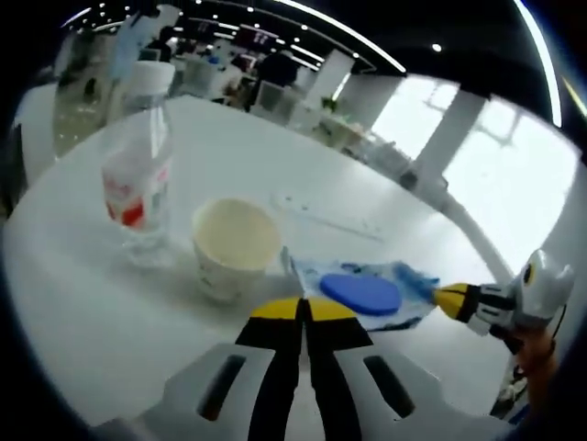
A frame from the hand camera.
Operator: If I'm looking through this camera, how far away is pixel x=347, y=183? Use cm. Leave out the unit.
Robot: 59.0
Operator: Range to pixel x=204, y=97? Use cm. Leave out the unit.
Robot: 158.3
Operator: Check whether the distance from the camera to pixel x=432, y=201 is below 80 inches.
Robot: Yes.
